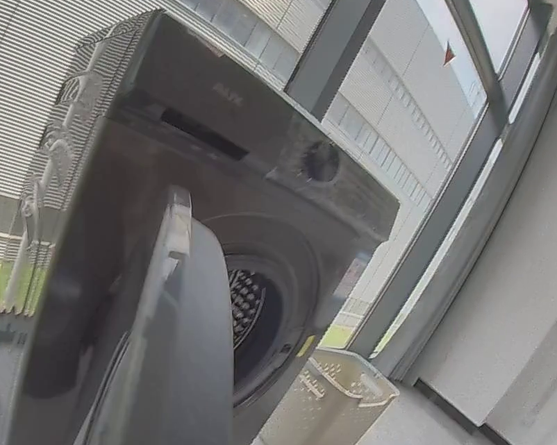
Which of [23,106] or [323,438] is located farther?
[323,438]

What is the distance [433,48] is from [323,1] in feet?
2.18

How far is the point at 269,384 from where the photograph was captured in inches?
27.87

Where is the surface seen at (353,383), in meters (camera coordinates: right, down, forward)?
(0.304, 0.605, 1.293)

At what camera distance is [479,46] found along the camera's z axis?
1.77 m

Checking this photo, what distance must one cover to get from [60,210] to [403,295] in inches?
90.47

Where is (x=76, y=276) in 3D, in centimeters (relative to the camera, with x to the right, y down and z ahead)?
(-22.5, 5.4, 36.2)

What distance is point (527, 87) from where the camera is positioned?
7.074 feet

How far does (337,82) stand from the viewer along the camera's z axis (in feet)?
3.95

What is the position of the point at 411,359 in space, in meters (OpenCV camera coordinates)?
(0.970, 0.932, 2.397)

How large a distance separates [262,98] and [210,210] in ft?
0.49

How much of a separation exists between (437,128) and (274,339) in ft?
5.58

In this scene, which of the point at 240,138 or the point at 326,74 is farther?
the point at 326,74

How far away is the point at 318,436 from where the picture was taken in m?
0.96

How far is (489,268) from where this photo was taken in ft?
7.60

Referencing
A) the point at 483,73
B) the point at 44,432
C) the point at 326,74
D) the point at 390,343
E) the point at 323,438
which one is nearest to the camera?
the point at 44,432

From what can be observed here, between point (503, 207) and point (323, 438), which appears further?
point (503, 207)

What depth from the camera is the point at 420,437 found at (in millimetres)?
1722

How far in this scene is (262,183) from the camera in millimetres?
479

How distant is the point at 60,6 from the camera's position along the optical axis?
749mm

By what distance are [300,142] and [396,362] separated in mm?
2295

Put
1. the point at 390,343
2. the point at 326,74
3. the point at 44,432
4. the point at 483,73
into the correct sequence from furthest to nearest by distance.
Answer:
the point at 390,343 > the point at 483,73 > the point at 326,74 > the point at 44,432

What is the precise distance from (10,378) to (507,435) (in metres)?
3.05
